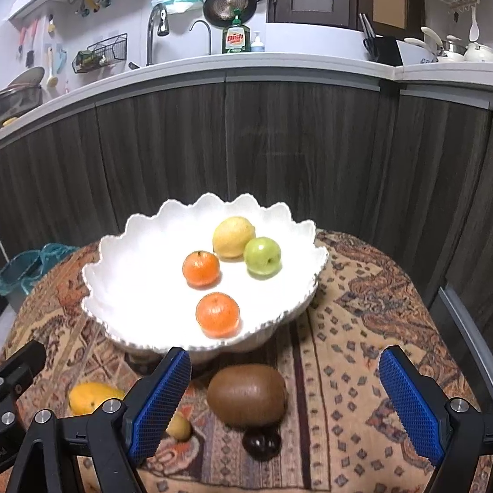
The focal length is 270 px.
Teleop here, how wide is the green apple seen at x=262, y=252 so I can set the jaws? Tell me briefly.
Close to 4.5 cm.
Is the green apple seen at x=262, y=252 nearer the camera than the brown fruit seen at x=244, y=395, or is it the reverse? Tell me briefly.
That's the brown fruit.
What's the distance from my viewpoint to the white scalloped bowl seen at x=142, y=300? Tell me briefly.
The white scalloped bowl seen at x=142, y=300 sits about 30.2 cm away.
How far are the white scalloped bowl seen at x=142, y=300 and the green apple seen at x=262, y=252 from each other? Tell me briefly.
About 16.1 cm.
